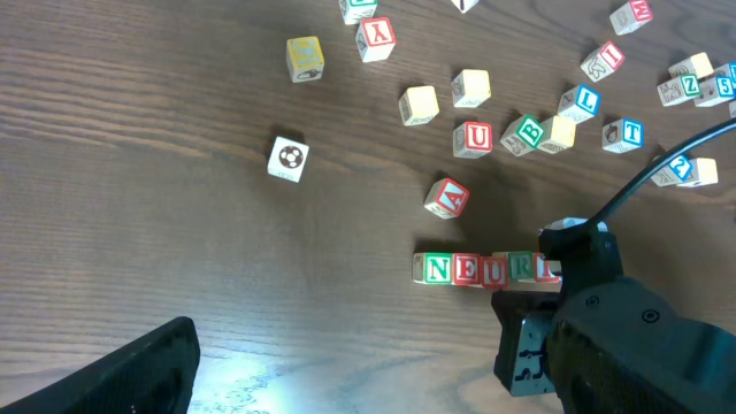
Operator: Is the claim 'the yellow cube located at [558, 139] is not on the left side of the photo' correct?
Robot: yes
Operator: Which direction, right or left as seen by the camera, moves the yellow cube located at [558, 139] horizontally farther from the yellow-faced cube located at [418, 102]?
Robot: right
